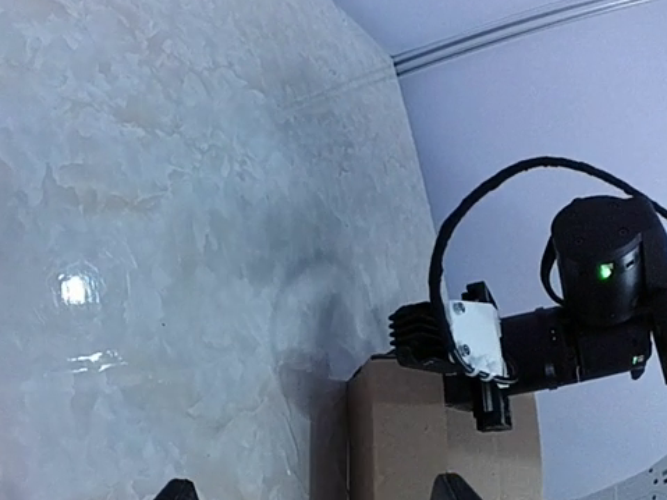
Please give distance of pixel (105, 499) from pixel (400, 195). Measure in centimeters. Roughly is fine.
53cm.

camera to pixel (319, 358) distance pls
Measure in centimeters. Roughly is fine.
37cm.

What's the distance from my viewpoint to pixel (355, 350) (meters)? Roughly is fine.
0.43m.

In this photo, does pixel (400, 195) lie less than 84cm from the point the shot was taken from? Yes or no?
Yes.

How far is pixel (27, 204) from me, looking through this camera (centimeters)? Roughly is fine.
18cm.

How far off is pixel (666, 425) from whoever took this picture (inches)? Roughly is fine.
26in.

